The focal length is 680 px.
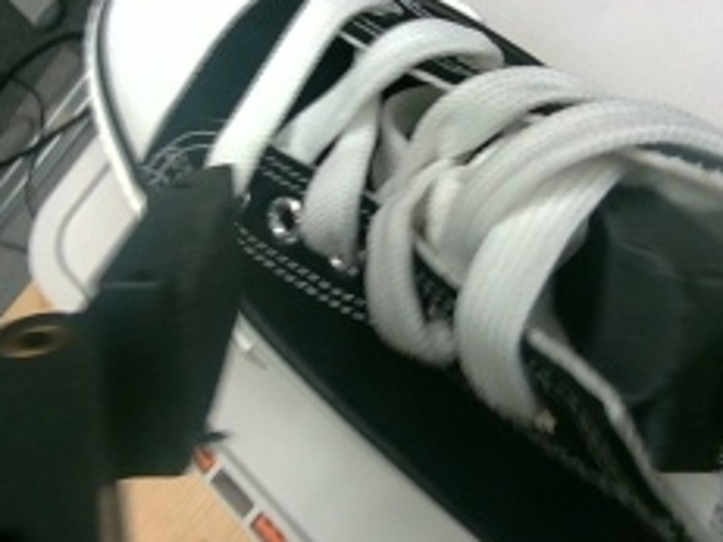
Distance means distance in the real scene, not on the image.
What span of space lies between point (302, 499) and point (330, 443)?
3.0 centimetres

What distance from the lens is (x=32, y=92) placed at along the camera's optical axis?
1.321 meters

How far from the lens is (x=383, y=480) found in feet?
1.056

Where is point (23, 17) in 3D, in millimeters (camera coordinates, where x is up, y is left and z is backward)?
(519, 693, -1351)

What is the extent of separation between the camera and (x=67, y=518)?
54mm

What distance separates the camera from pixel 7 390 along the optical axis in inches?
2.62

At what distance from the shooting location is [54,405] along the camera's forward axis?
0.065 m

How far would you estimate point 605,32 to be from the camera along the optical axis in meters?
0.329

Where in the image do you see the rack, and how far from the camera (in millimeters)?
(708, 1), 319 millimeters

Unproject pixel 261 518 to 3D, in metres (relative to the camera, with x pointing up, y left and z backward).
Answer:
(-0.122, 0.050, -0.341)

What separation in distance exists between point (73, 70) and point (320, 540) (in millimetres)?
1225

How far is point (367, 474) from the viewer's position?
12.79 inches

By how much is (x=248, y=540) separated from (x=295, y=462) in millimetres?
48

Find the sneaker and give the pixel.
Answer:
(427, 173)

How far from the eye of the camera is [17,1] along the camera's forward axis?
1.334 m

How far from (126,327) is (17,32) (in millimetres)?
1528
